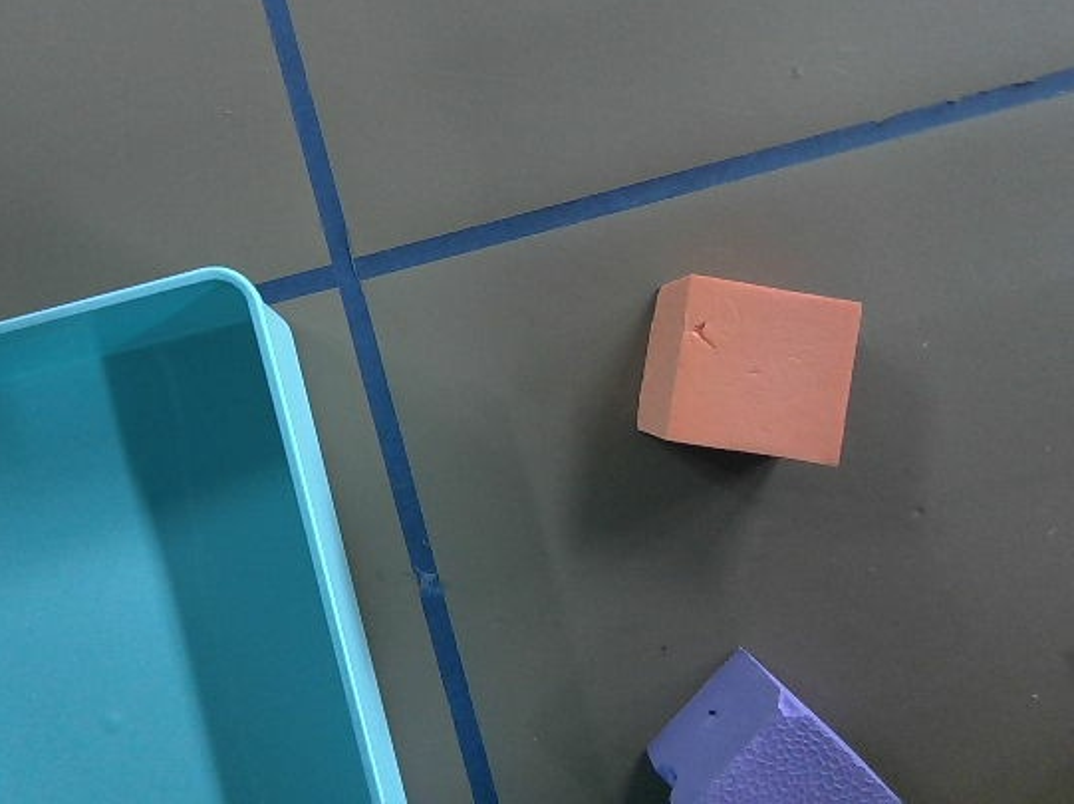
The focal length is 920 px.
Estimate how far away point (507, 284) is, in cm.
39.2
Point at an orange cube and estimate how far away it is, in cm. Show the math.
Position in the image: (753, 370)
Opposite edges: (736, 450), (761, 287)
Apparent span = √((761 - 736)² + (450 - 287)²) = 165 px
Actual span ≈ 5.9 cm
Depth = focal length · actual span / apparent span = 920 · 5.9 / 165 = 32.9 cm
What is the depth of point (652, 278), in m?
0.391
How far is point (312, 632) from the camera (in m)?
0.388
